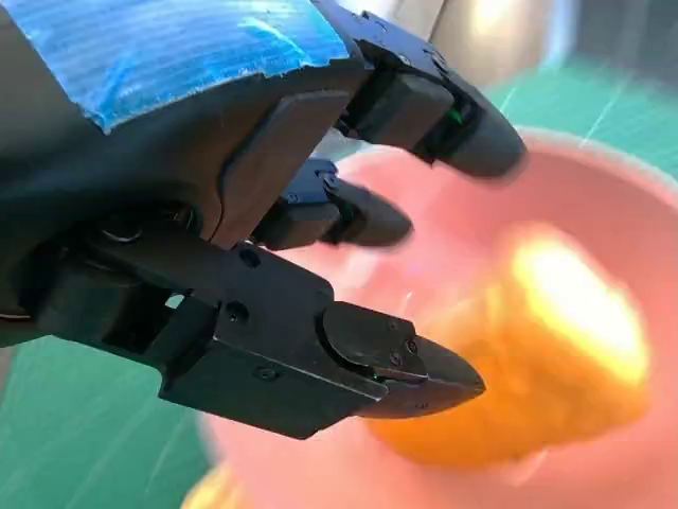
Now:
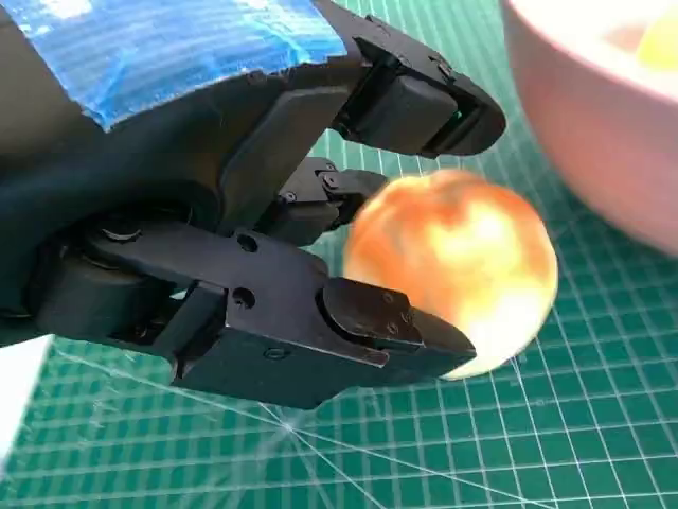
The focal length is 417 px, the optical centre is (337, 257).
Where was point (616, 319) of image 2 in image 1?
out of view
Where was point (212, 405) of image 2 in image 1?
out of view
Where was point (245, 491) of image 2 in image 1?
out of view
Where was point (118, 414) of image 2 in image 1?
out of view
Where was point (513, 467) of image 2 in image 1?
out of view
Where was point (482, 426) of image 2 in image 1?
out of view
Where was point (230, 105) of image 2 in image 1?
on the gripper
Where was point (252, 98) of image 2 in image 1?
on the gripper
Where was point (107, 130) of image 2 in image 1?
on the gripper
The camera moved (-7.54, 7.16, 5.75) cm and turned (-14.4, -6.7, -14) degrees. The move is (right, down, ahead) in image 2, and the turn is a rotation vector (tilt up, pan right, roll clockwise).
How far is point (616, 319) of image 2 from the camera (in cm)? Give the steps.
Match in image 1: out of view, so can't triangulate
Estimated depth ≈ 15.2 cm
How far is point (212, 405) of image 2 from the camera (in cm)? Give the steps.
Match in image 1: out of view, so can't triangulate
Estimated depth ≈ 17.7 cm
